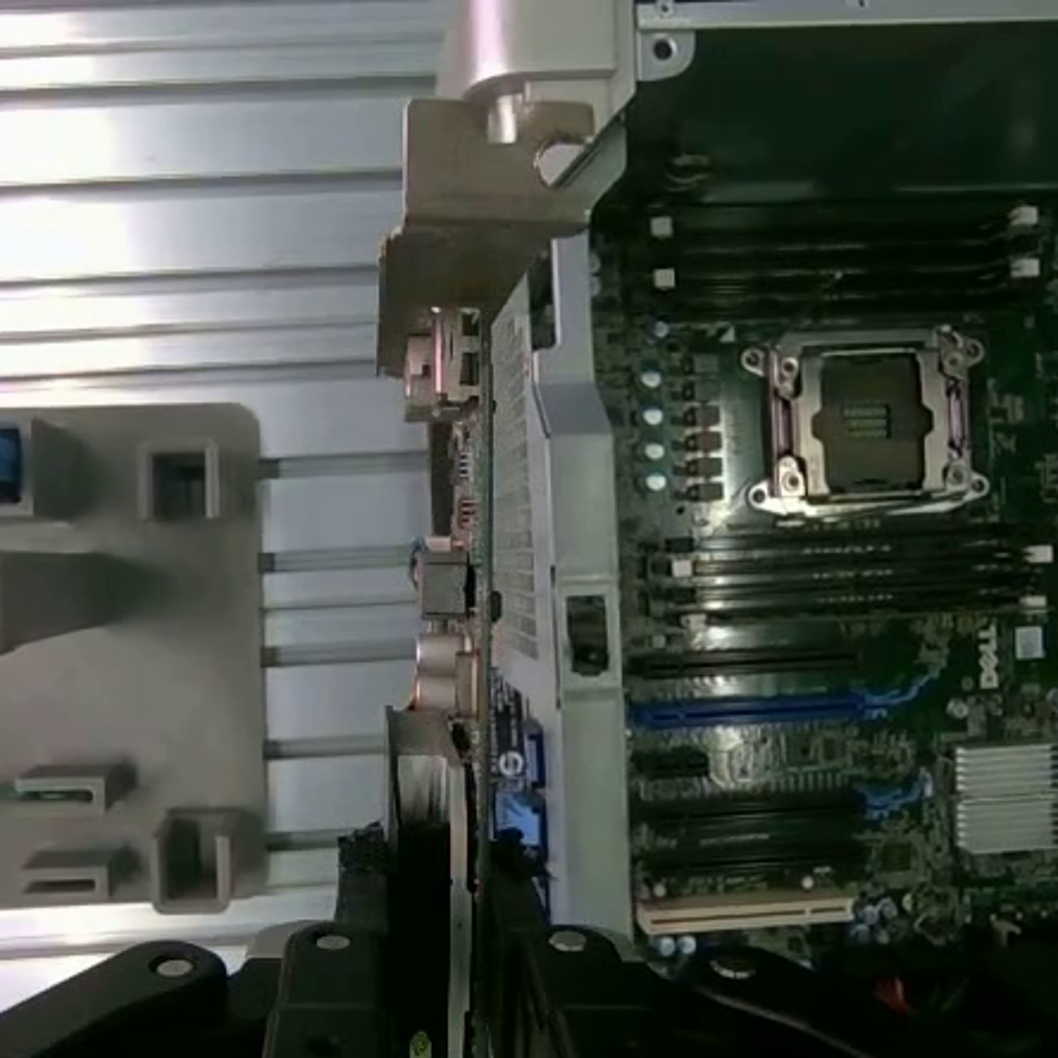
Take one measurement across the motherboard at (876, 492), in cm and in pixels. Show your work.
Actual size ≈ 30.1 cm
Endpoints: (873, 208), (881, 944)
Size in pixels = √((881 - 873)² + (944 - 208)²) = 736 px
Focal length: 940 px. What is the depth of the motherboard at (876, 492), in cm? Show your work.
Depth = focal length · actual size / size in pixels = 940 · 30.1 / 736 = 38.4 cm
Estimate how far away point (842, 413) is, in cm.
38.1
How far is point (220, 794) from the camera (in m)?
0.39
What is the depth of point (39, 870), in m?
0.37
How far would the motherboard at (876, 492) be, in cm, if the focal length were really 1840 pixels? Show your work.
Depth = focal length · actual size / size in pixels = 1840 · 30.1 / 736 = 75.2 cm
